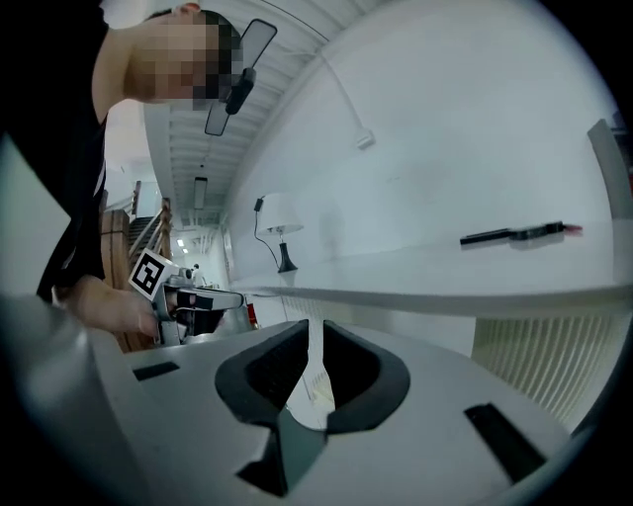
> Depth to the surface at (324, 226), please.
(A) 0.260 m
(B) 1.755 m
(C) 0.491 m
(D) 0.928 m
D
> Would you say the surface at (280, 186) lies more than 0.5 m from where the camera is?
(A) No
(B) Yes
B
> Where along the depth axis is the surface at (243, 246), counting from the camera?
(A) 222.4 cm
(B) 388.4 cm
A
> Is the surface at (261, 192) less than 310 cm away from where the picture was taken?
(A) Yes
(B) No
A
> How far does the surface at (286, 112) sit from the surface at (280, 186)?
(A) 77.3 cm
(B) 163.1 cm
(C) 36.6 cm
A
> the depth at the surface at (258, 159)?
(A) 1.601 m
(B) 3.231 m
A
